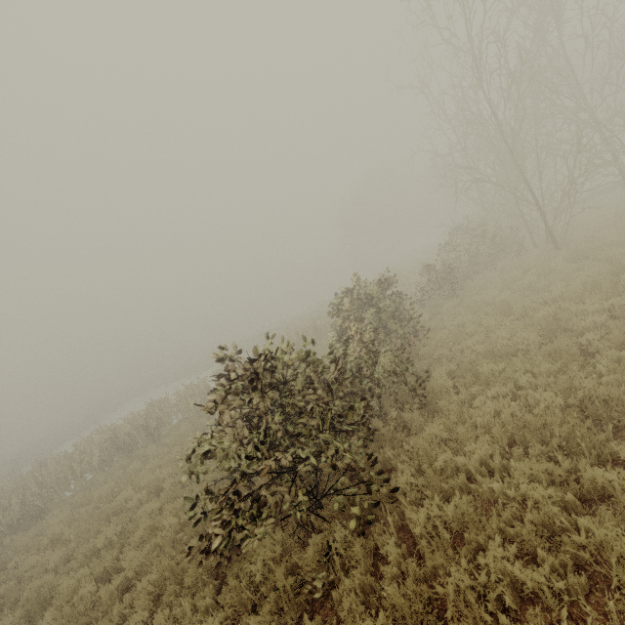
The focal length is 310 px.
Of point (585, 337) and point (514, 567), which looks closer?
point (514, 567)

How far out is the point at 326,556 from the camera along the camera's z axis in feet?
14.7

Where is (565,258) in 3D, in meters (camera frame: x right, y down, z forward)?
(10.19, -2.18, 12.57)

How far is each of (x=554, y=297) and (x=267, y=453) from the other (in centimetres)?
1057

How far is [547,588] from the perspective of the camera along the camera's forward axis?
3.26m

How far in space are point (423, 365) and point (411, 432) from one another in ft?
11.2

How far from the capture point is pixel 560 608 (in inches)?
130

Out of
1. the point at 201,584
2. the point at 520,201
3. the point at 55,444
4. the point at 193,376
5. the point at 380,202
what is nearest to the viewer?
the point at 201,584

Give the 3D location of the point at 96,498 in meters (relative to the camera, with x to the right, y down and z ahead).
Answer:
(-8.53, 7.33, 12.32)

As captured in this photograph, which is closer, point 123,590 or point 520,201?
point 123,590

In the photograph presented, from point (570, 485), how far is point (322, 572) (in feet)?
11.6

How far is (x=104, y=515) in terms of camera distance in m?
9.84

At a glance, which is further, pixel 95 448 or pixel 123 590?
pixel 95 448

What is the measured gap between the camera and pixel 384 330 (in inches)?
425

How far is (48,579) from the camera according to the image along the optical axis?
8219mm

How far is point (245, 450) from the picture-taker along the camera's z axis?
16.5ft

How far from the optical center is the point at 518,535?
4074 mm

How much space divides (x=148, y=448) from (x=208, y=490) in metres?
11.9

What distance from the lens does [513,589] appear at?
350cm

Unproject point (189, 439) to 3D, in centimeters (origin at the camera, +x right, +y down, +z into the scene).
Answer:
(-224, 233, 572)

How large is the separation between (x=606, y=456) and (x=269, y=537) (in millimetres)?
5522

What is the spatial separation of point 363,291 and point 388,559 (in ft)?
26.8

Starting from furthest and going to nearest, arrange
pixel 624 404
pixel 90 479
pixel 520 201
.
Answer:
pixel 520 201, pixel 90 479, pixel 624 404
